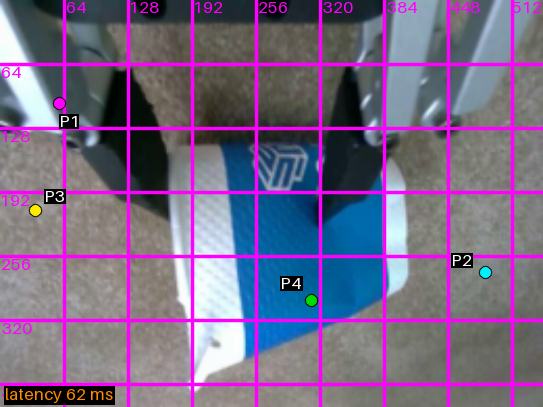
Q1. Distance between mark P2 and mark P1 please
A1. 335 mm

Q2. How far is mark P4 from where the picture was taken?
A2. 141 mm

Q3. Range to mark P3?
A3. 180 mm

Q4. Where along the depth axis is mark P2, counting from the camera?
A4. 265 mm

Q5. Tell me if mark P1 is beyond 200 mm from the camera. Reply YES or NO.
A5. NO

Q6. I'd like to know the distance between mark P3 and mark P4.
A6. 185 mm

